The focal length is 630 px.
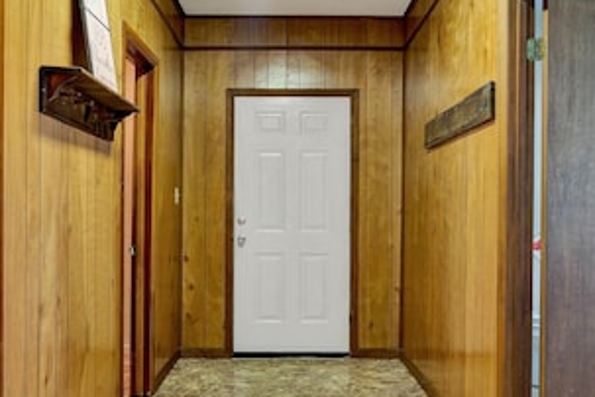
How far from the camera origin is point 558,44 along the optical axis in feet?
7.77

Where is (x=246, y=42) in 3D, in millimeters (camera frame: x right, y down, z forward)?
(-384, -1156, 4678)

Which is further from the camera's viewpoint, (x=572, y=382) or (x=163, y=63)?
(x=163, y=63)

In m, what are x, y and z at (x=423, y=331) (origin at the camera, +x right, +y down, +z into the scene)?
(0.79, 0.83, 3.95)

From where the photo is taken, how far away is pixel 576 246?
92.9 inches

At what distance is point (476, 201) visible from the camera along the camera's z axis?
2836 mm

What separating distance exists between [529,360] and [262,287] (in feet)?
8.42

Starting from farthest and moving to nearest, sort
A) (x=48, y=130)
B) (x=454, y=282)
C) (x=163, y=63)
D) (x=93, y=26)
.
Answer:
1. (x=163, y=63)
2. (x=454, y=282)
3. (x=93, y=26)
4. (x=48, y=130)

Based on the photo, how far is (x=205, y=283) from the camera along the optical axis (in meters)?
4.69

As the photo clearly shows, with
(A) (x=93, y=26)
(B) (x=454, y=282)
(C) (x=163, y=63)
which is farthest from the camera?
(C) (x=163, y=63)

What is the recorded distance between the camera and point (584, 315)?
238cm

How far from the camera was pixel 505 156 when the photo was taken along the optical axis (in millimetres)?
2468

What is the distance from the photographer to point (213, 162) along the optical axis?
15.4 ft

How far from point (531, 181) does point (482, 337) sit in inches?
28.2

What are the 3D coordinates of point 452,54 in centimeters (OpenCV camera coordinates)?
(80, -75, 331)

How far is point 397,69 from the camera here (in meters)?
4.75

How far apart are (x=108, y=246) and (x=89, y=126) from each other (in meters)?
0.60

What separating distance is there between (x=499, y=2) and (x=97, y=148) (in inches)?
68.3

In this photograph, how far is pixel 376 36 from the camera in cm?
472

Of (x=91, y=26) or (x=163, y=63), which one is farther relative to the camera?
(x=163, y=63)

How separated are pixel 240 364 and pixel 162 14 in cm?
243

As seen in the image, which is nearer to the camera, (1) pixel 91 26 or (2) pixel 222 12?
(1) pixel 91 26

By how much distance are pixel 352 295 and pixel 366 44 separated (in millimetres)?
1881
